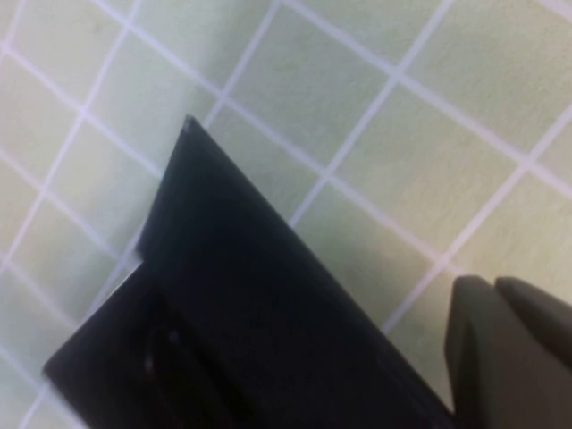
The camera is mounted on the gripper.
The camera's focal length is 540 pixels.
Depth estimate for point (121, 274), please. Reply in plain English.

218mm from the camera.

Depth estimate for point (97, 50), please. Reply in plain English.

208mm from the camera.

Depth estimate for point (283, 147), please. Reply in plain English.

186mm from the camera.

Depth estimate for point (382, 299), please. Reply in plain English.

180mm from the camera.

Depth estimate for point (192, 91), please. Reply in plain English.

196mm from the camera.

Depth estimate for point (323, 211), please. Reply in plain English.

184mm from the camera.

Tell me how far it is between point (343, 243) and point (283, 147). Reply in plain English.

The distance is about 39mm.

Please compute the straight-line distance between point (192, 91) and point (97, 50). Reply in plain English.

Just about 44mm.

